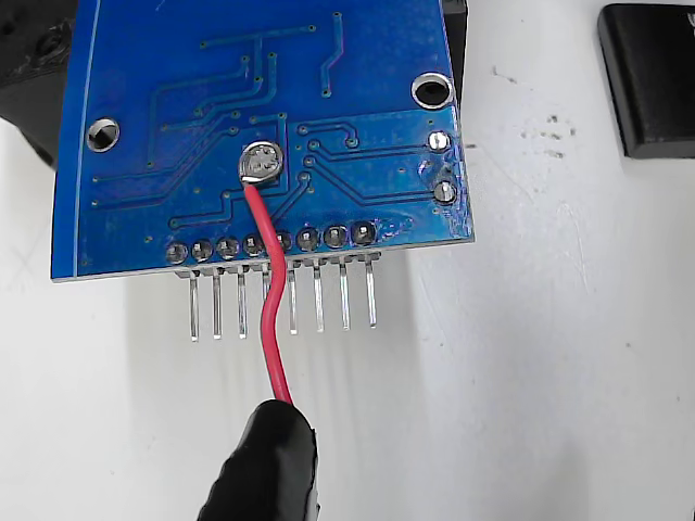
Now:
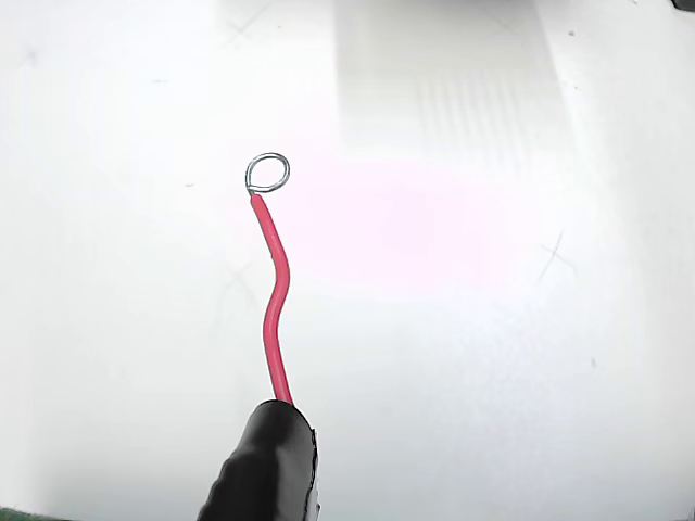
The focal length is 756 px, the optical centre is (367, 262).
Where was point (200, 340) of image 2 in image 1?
out of view
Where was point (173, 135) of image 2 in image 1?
out of view
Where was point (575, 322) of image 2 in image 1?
out of view
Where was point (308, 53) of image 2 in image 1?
[87, 301]
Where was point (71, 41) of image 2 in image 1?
out of view
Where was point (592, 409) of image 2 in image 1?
out of view
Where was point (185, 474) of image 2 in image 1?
out of view
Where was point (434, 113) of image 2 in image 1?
[237, 400]
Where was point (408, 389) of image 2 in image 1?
out of view
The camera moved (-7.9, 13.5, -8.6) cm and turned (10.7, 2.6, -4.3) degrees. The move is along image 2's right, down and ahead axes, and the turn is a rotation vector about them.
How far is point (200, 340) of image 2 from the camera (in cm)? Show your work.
In image 1: out of view, so can't triangulate
Depth by eye ≈ 25.2 cm
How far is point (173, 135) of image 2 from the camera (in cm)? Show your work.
In image 1: out of view, so can't triangulate
Depth by eye ≈ 28.9 cm
